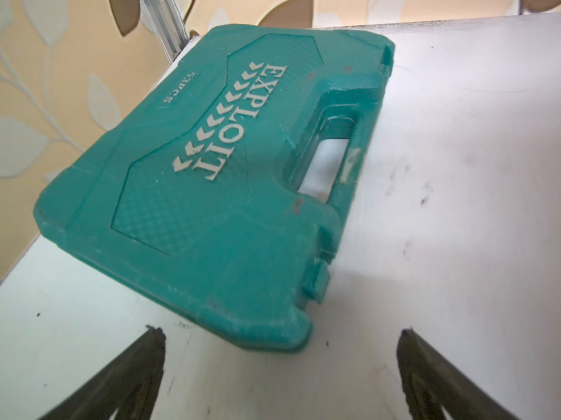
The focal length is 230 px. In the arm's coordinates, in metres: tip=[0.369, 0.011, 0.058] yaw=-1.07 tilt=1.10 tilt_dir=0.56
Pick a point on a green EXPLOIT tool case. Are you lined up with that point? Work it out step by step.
Green EXPLOIT tool case: pixel (177, 207)
Where the gripper would land if lowered straight down: (281, 341)
Gap right in the image ≈ -0.059 m
Gap up in the image ≈ 0.064 m
Image right, in the arm's axes = (cos(yaw), sin(yaw)) = (cos(-1.07), sin(-1.07)) = (0.480, -0.877)
Image up, in the arm's axes = (-sin(yaw), cos(yaw)) = (0.877, 0.480)
Move = gap right × image right + gap up × image up = -0.059 × (0.480, -0.877) + 0.064 × (0.877, 0.480) = (0.028, 0.082) m
New position = tip + move = (0.369, 0.011) + (0.028, 0.082) = (0.397, 0.093) m
Distance to move = √(0.028² + 0.082²) = 0.087 m
Lined up (within 0.02 m)? 0.087 ≥ 0.02, so no
